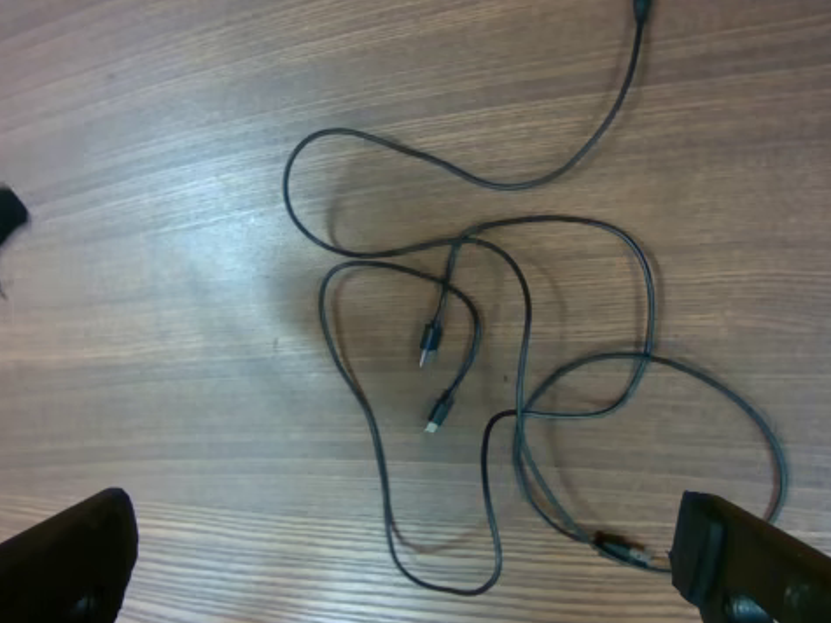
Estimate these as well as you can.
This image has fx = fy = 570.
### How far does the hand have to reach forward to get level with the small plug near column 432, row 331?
The small plug near column 432, row 331: 10.6 in.

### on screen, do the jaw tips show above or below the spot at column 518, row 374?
The jaw tips appear below the spot at column 518, row 374 in the photo.

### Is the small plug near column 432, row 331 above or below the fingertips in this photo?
The small plug near column 432, row 331 appears above the fingertips in the photo.

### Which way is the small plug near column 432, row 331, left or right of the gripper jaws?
Pretty sure it's right.

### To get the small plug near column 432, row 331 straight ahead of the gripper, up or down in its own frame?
Go down.

